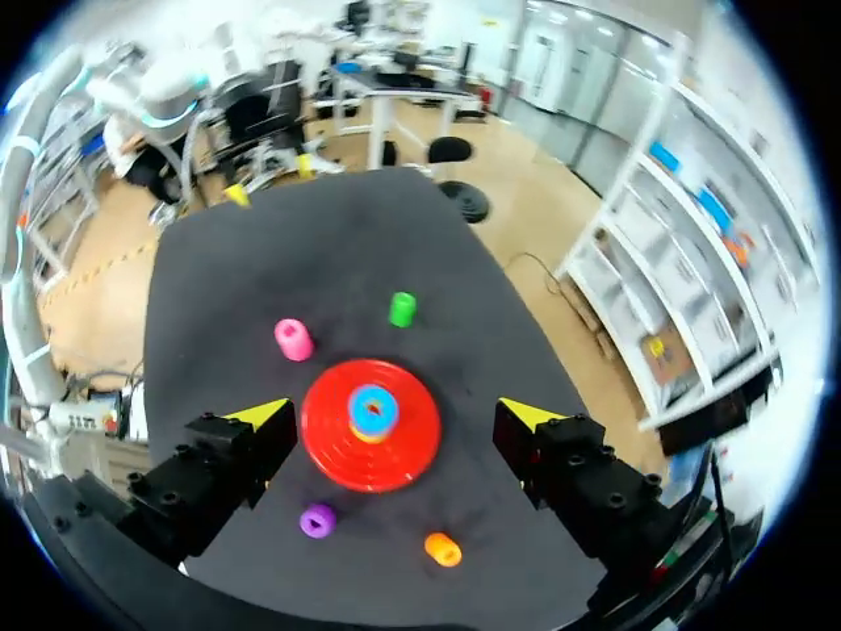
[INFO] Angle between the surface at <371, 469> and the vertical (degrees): 88°
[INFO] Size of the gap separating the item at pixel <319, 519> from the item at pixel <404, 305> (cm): 26.5 cm
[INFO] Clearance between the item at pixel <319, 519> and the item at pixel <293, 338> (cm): 18.9 cm
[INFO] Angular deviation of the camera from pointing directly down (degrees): 32°
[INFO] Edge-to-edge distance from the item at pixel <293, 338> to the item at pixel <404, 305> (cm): 11.8 cm
